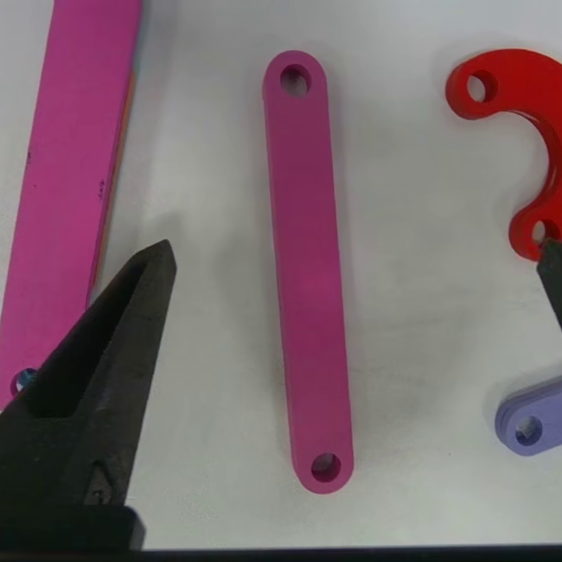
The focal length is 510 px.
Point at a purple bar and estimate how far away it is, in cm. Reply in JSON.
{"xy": [546, 418], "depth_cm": 16.6}
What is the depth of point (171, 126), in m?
0.144
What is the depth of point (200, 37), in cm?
14.5
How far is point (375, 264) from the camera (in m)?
0.158
